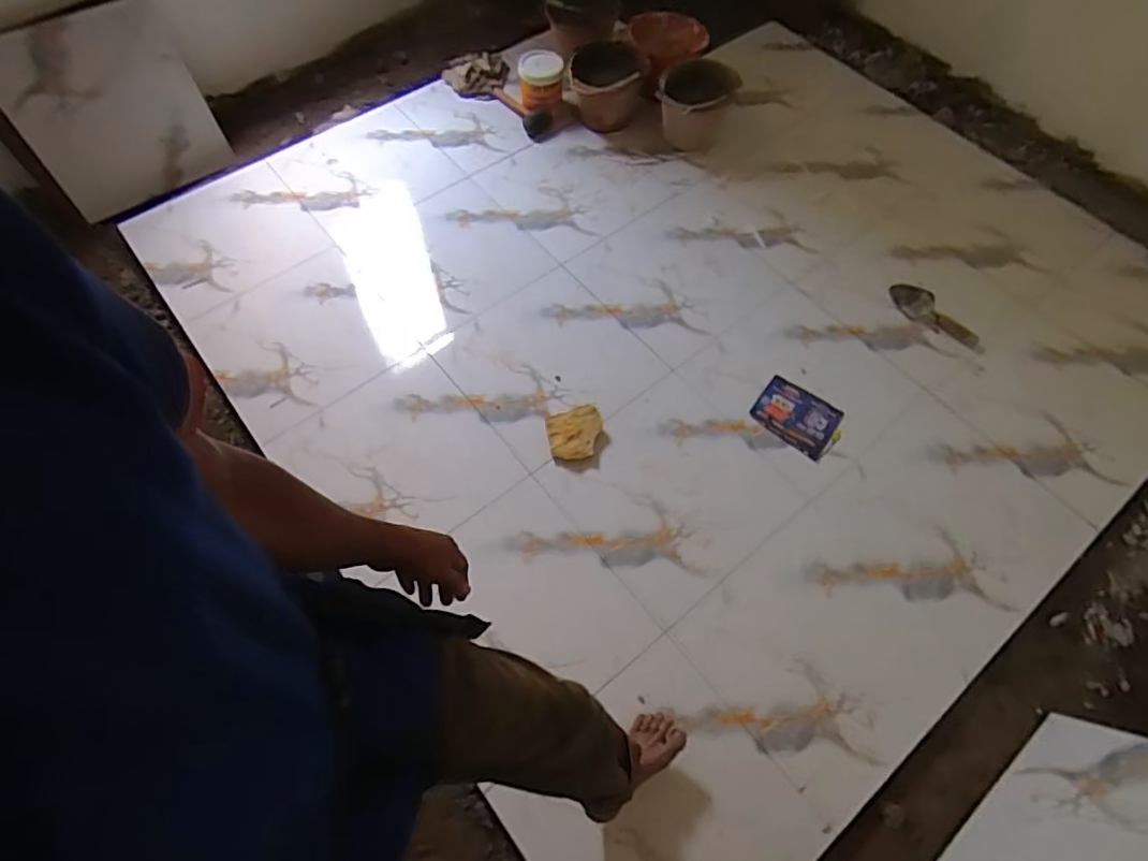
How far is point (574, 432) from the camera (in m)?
1.558
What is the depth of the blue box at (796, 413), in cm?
166.3
